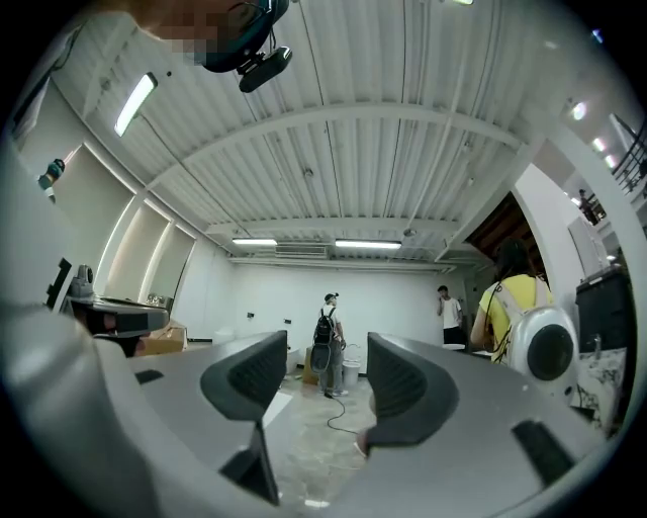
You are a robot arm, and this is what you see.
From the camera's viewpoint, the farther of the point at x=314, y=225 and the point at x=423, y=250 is the point at x=423, y=250.
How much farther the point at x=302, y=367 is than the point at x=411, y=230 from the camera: 1.1 meters.
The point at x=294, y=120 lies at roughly 1.1 meters from the camera.
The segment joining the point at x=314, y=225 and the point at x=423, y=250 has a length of 2.7 meters.
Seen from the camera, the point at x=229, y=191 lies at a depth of 2.3 meters.
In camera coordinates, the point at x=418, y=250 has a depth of 3.4 meters.
